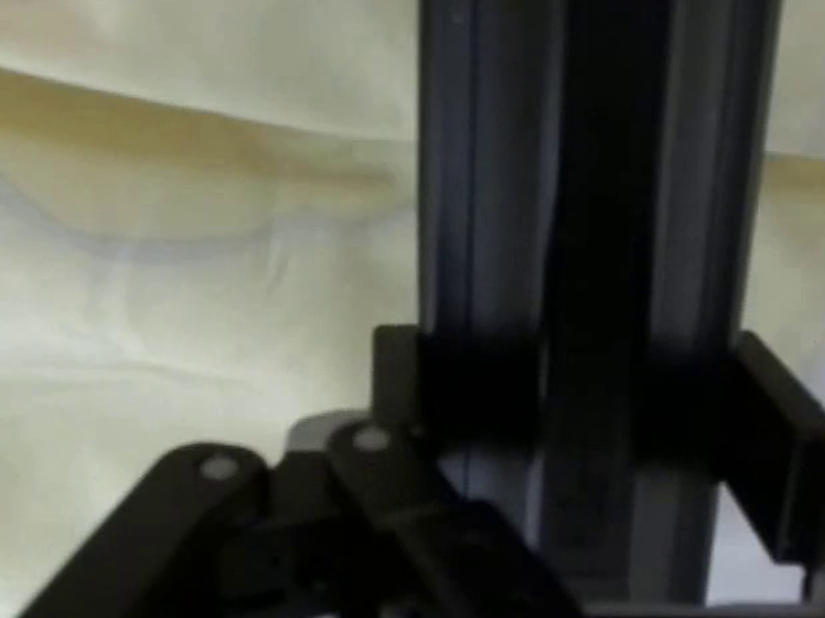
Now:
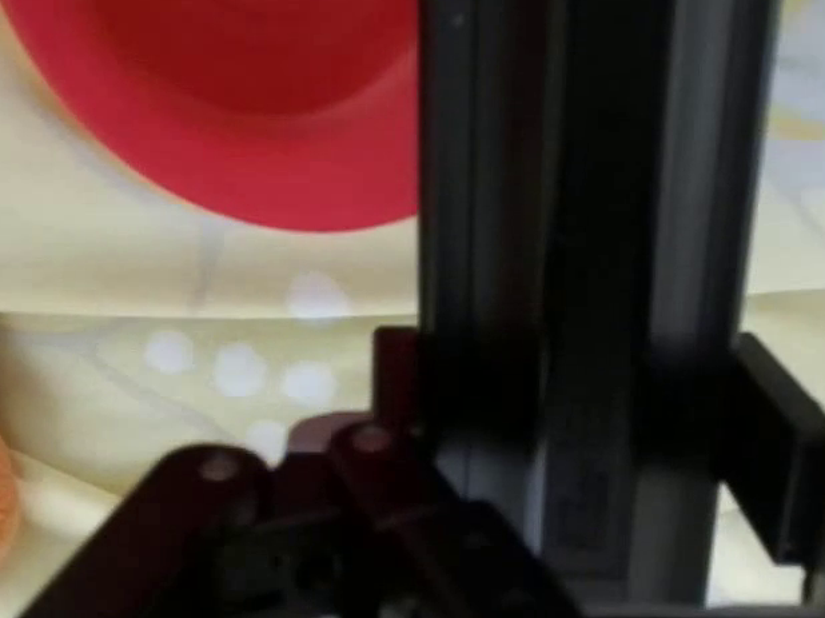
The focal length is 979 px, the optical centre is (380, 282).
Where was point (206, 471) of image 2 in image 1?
on the gripper
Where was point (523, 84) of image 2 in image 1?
moved
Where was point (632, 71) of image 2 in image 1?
moved
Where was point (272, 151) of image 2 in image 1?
out of view
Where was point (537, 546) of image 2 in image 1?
moved
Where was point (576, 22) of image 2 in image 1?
moved
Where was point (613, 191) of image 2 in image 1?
moved
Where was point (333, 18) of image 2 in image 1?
out of view
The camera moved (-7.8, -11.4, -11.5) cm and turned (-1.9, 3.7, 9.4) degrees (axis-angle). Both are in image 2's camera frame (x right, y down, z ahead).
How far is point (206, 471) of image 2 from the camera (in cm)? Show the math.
Match in image 1: it moves with the camera, so can't triangulate
Depth ≈ 11.4 cm
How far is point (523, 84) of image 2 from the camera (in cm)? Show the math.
Match in image 1: it moved, so can't triangulate
Depth ≈ 12.7 cm
